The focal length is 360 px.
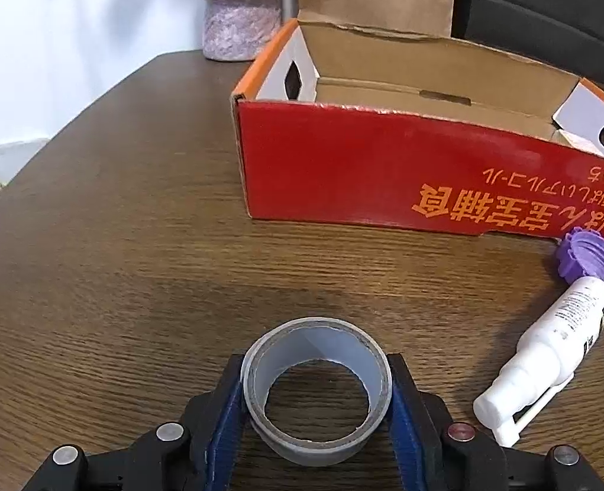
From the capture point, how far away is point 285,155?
0.539ft

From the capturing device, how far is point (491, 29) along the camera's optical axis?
343 mm

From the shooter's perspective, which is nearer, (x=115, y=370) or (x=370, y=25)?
(x=115, y=370)

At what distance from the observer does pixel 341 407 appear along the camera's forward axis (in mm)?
125

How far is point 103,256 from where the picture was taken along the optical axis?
0.179 m

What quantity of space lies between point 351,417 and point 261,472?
0.038 m

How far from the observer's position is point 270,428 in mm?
93

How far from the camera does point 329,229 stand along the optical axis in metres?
0.193

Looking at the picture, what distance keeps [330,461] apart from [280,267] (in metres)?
0.096

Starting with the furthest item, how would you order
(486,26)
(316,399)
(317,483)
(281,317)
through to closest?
(486,26), (281,317), (316,399), (317,483)

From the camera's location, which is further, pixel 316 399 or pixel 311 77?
pixel 311 77

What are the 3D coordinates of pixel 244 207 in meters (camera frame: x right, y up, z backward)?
(-0.033, 0.022, -0.207)

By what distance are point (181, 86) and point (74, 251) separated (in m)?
0.253

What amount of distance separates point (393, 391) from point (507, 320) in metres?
0.091

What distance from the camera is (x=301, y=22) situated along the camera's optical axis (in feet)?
0.996

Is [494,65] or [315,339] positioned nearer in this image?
[315,339]

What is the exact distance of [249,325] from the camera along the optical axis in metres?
0.151

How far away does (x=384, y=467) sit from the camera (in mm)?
107

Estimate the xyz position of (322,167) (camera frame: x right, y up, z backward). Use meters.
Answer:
(0.009, 0.037, -0.168)

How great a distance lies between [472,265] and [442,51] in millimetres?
251

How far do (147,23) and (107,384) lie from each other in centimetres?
57.3

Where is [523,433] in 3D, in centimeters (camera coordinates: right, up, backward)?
(8.8, -7.4, -11.1)

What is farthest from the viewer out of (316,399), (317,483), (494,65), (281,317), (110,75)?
(110,75)
